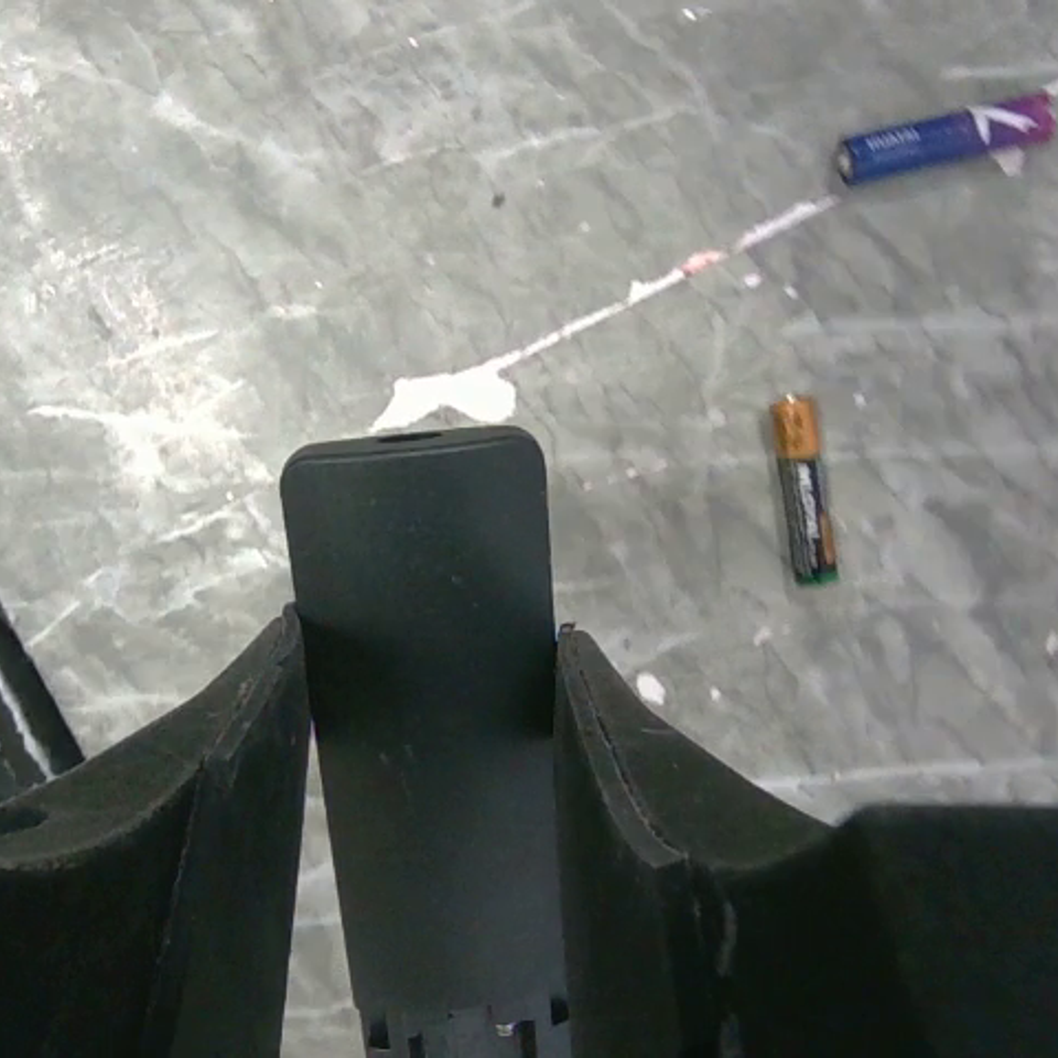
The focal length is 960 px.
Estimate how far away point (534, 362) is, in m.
0.219
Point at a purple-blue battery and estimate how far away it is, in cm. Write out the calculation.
Position in the image: (1010, 122)
Opposite edges: (838, 163), (1051, 115)
Size in pixels = √((1051 - 838)² + (163 - 115)²) = 218 px
Physical size ≈ 4.4 cm
Depth = focal length · physical size / size in pixels = 960 · 4.4 / 218 = 19.4 cm
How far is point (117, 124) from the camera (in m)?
0.216
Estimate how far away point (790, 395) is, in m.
0.217
